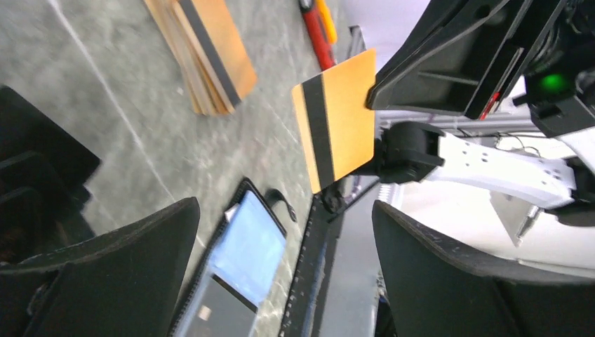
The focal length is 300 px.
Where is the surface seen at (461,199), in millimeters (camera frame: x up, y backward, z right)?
(-154, -1576, 862)

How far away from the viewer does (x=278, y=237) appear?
1.057 ft

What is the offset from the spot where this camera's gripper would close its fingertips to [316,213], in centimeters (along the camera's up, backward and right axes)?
(-4.4, -28.4, 3.4)

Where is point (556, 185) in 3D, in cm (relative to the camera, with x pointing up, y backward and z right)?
(-2.1, -41.9, 36.4)

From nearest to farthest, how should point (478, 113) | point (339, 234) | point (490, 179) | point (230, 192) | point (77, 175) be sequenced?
1. point (77, 175)
2. point (478, 113)
3. point (230, 192)
4. point (490, 179)
5. point (339, 234)

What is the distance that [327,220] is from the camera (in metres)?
0.47

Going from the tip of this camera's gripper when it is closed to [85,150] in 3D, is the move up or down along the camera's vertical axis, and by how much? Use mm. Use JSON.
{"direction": "up", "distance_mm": 28}

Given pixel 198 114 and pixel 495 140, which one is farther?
pixel 495 140

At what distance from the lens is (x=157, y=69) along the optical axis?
199 millimetres

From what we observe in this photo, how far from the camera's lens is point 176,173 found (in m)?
0.21

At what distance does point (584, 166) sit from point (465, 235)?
181.4cm

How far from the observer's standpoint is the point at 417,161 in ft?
1.38

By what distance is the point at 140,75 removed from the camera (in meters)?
0.19

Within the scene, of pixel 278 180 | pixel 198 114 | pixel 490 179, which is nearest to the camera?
pixel 198 114

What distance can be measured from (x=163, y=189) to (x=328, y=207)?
295 millimetres

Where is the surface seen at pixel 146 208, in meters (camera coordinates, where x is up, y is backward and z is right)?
(-0.024, -0.194, -0.096)

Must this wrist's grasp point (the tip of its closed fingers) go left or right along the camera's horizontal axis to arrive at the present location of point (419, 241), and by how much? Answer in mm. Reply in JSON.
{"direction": "right", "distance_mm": 44}

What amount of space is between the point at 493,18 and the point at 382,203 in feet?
0.46

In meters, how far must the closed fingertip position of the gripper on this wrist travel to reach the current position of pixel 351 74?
0.08

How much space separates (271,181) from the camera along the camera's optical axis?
331 millimetres

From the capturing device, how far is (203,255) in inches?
9.43

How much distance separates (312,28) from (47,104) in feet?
1.08

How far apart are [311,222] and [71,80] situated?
0.33m

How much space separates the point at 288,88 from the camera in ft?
1.18

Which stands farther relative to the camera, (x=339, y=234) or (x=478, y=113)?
(x=339, y=234)

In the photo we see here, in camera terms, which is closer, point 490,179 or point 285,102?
point 285,102

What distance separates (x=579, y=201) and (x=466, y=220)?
154.2 cm
